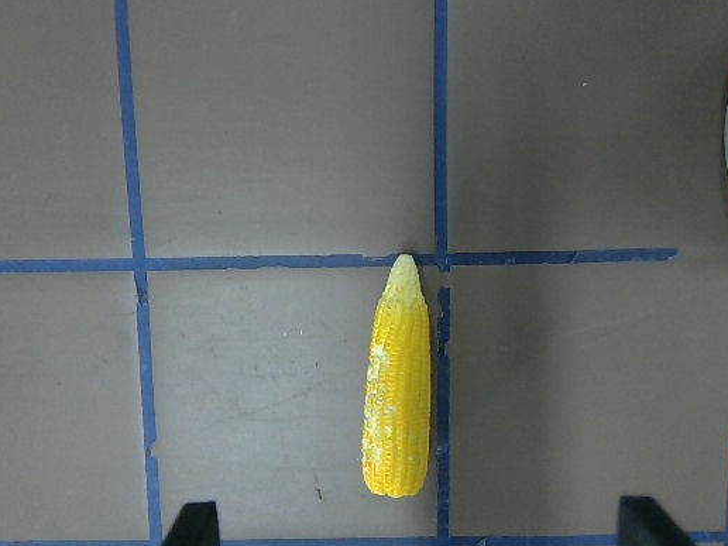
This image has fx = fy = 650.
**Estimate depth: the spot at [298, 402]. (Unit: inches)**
20.8

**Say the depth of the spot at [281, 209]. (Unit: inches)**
19.9

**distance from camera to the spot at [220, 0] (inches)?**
19.0

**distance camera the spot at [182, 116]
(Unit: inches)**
19.5

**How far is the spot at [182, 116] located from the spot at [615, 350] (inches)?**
15.1

